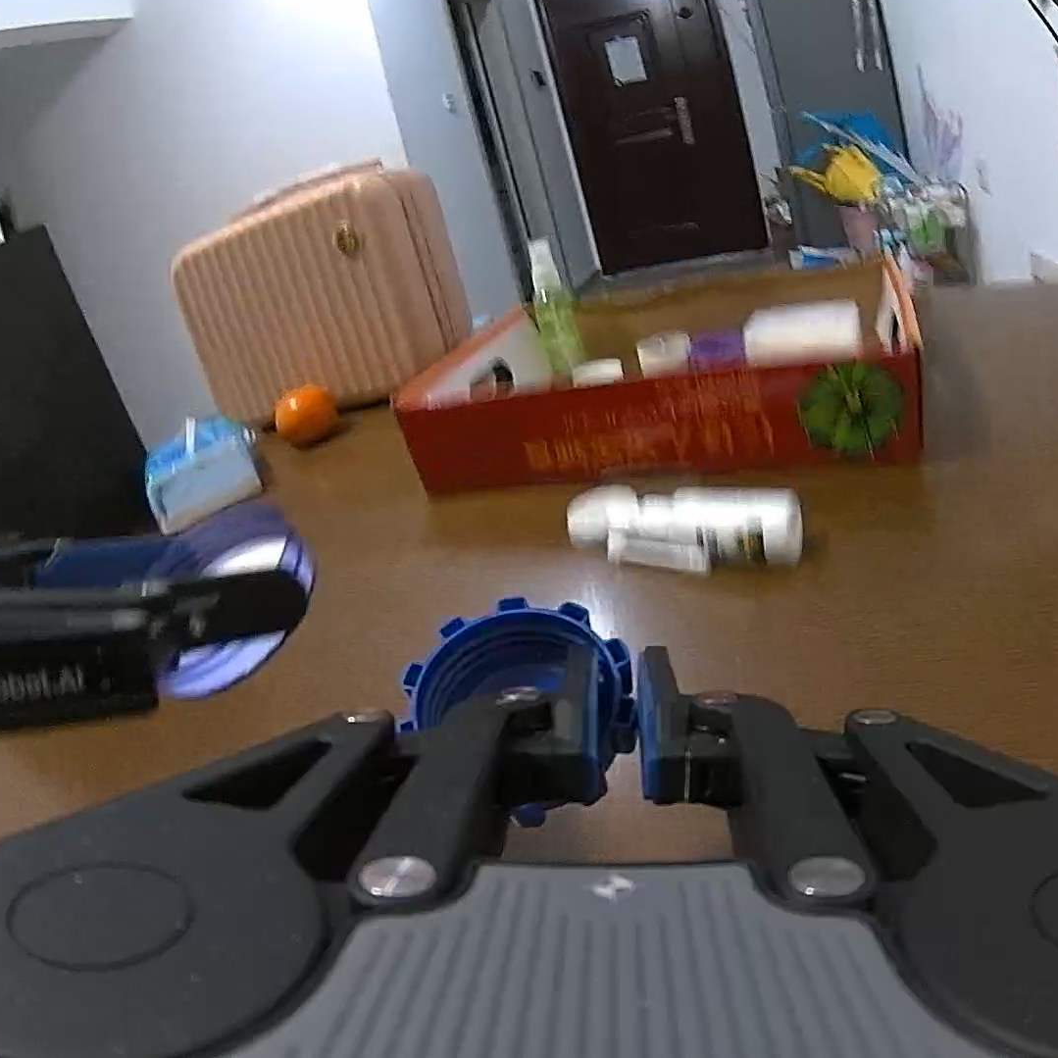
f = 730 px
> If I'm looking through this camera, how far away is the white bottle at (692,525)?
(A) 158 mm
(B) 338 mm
(B)
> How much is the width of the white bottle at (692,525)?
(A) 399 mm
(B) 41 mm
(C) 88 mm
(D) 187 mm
(B)
